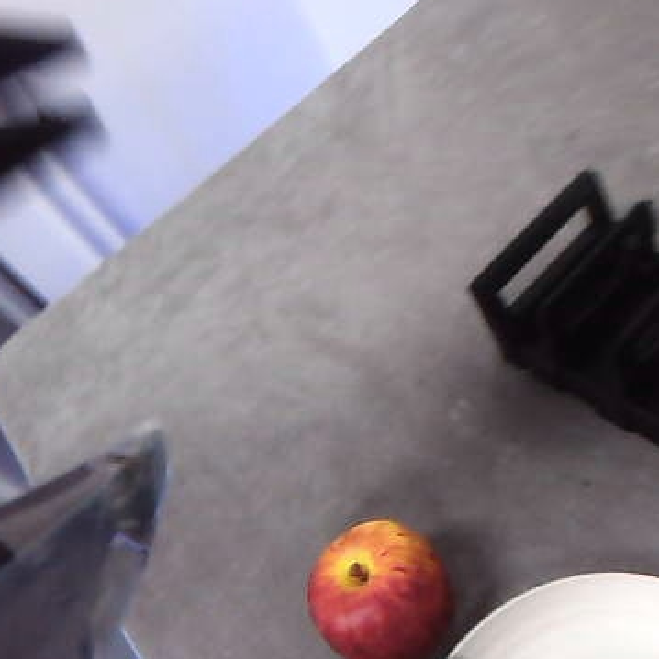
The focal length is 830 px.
Question: Tell me whether the apple is left or right of the end effector.
Answer: Pretty sure it's left.

Question: How much more forward travel do the fingers need to be level with the apple?
Answer: 8.6in forward.

Question: in gripper frame, up/down to the apple?
Answer: Shift 8.6in down to line up.

